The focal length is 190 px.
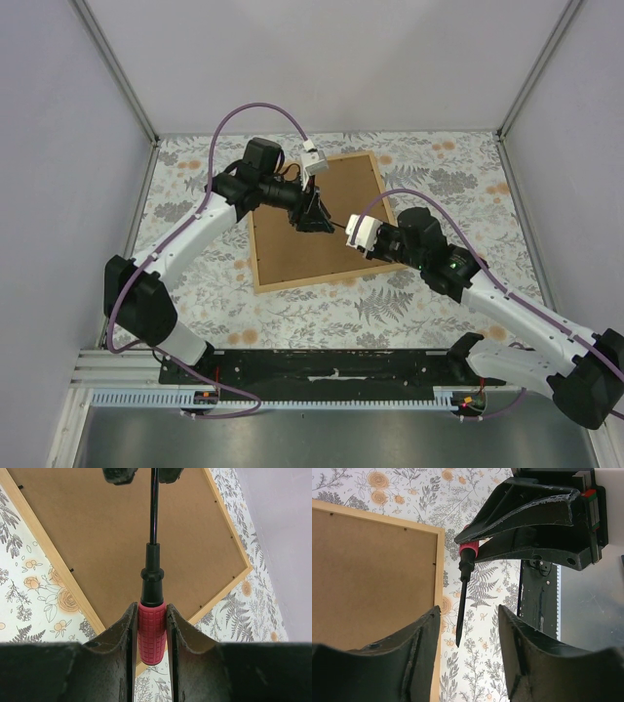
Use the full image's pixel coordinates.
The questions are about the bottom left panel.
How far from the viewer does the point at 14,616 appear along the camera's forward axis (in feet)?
0.833

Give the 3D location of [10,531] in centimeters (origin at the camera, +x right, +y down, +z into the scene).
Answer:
(-20.0, -7.5, 26.1)

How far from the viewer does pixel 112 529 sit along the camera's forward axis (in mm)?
327

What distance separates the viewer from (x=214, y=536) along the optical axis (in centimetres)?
45.1

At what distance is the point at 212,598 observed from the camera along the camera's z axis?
1.385ft

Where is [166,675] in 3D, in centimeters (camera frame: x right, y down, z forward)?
(2.2, 16.9, 35.9)

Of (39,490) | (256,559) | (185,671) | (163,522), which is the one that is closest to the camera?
(185,671)

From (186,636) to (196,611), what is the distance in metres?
0.322

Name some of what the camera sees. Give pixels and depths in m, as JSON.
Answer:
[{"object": "screwdriver", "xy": [152, 633], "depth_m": 0.136}]

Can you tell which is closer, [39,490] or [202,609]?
[39,490]

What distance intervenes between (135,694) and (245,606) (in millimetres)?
345

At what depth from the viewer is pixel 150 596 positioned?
12.7 centimetres

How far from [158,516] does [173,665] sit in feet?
1.084

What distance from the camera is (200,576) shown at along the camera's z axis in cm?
41.5

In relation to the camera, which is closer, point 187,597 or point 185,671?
point 185,671

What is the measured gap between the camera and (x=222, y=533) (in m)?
0.464

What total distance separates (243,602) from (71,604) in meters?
0.407

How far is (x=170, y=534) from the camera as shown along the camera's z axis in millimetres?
387
